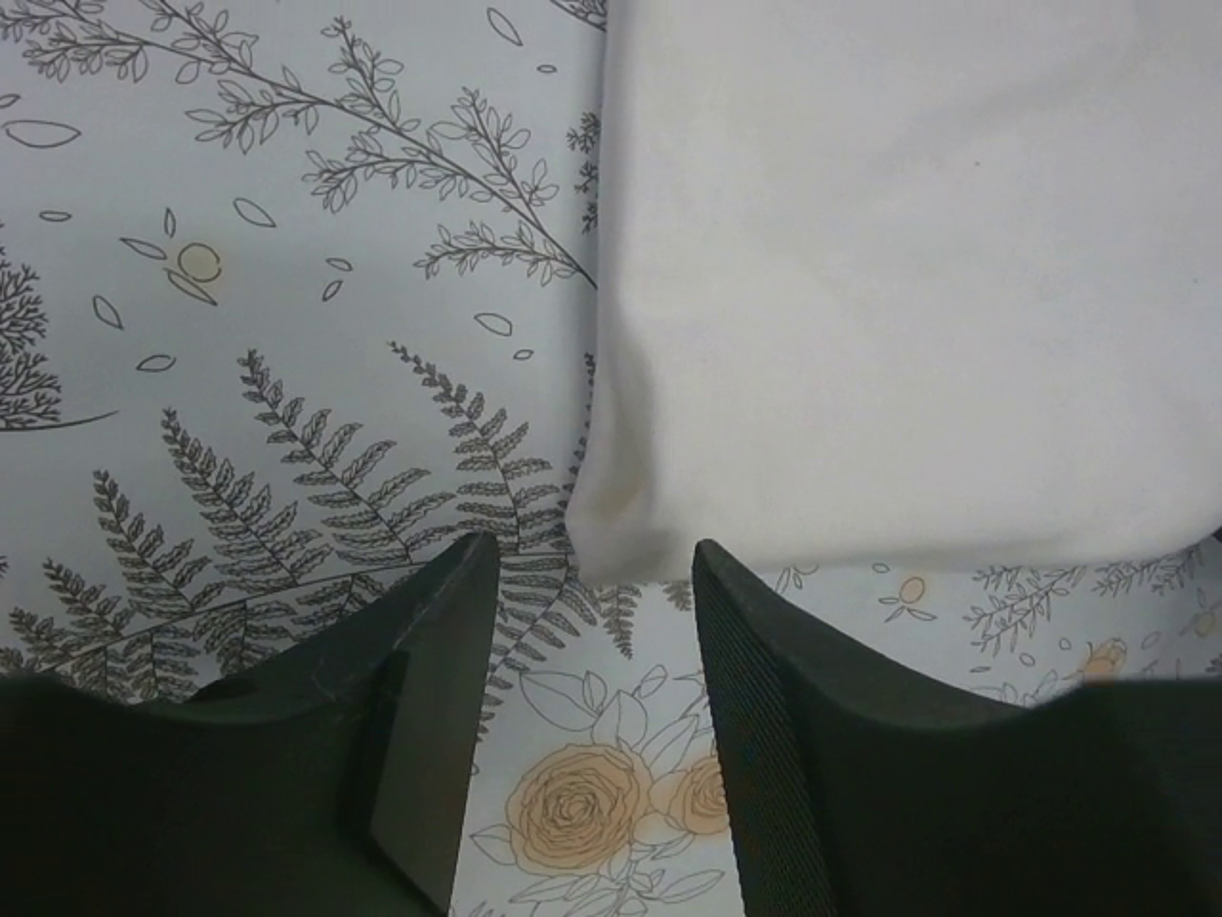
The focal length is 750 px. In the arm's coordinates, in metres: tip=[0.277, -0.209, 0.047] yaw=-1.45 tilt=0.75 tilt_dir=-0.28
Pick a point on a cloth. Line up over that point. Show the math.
Cloth: at (909, 266)
Going straight down, the gripper lands at: (547, 518)
Offset right in the picture ~ 0.082 m
Offset up in the picture ~ 0.059 m
Picture right, in the arm's axes = (cos(yaw), sin(yaw)) = (cos(-1.45), sin(-1.45)) = (0.121, -0.993)
Picture up, in the arm's axes = (-sin(yaw), cos(yaw)) = (0.993, 0.121)
Move = offset right * picture right + offset up * picture up = 0.082 * (0.121, -0.993) + 0.059 * (0.993, 0.121) = (0.069, -0.074) m
New position = tip + move = (0.277, -0.209) + (0.069, -0.074) = (0.346, -0.283) m
Distance to move = sqrt(0.069**2 + (-0.074)**2) = 0.101 m
Lined up to begin with (within 0.02 m)? 0.101 >= 0.02, so no
